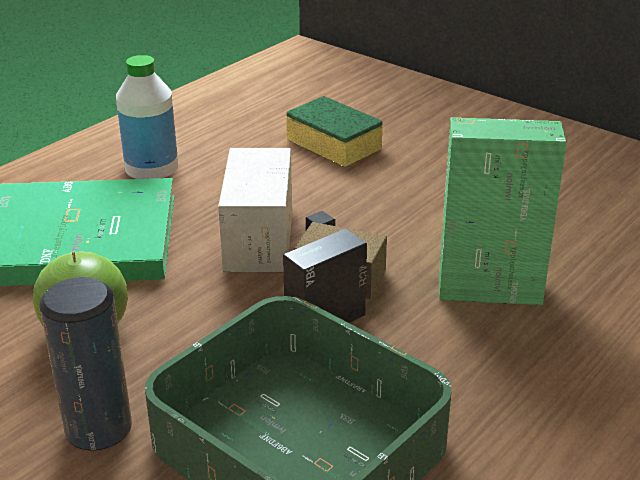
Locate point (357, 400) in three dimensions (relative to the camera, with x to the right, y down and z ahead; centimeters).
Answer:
(3.1, 13.2, 81.6)

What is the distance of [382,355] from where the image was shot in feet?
2.603

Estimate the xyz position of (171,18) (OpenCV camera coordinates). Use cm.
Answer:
(-50.5, -75.3, 336.5)

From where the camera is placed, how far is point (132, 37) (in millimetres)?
3222

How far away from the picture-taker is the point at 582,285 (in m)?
0.956

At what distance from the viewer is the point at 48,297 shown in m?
0.717

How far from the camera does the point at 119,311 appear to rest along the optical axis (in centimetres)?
86.7

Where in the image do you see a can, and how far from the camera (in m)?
(86, 362), 0.721 m

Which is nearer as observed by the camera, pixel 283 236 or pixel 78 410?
pixel 78 410

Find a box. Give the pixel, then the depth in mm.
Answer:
[500, 209], 877 mm

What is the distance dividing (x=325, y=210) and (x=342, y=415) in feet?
1.063

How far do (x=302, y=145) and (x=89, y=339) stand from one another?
0.536 meters

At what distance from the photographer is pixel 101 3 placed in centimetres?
349.2

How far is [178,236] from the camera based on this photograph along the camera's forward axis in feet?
3.386

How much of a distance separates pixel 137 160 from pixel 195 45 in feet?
6.953

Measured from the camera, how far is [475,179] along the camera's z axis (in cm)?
86.2

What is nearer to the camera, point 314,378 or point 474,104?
point 314,378

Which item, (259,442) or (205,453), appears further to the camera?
(259,442)

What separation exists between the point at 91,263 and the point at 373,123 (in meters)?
0.431
